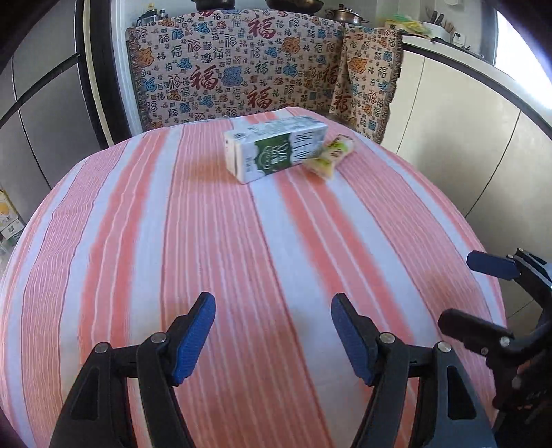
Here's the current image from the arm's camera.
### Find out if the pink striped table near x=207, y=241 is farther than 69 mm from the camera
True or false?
true

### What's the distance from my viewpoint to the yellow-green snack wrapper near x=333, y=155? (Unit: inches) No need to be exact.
9

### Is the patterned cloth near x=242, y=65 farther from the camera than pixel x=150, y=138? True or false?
true

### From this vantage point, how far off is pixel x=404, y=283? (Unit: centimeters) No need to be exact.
14

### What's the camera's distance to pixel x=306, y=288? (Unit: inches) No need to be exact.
6

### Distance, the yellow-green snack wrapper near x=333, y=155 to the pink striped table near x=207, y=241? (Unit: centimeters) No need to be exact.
17

